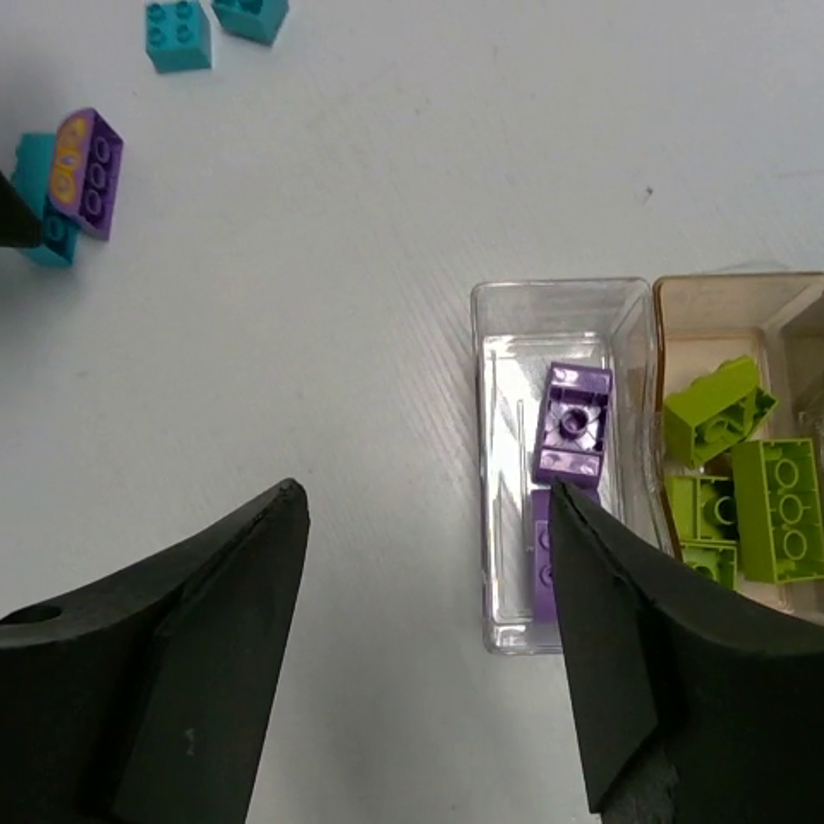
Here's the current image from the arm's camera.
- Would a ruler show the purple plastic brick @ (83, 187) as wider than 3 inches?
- No
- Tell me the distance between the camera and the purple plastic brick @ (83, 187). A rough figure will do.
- Around 14 inches
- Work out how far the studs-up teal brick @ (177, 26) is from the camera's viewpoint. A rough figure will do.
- Around 15 inches
